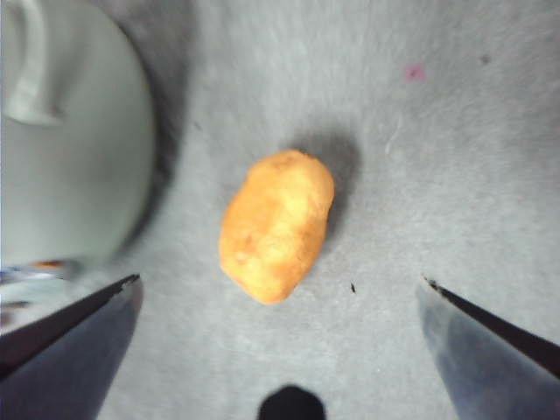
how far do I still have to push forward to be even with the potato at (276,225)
Looks like 0.082 m.
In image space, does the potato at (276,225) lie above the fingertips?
Yes.
